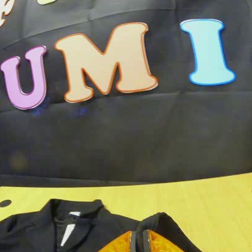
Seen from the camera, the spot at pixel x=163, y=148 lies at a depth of 741 mm.
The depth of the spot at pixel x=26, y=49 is 801 mm.
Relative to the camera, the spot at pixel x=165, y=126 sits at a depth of 730 mm.
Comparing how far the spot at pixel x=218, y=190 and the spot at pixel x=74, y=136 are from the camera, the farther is the spot at pixel x=74, y=136.
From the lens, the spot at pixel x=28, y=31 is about 789 mm away.
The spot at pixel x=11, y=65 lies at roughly 824 mm from the camera.
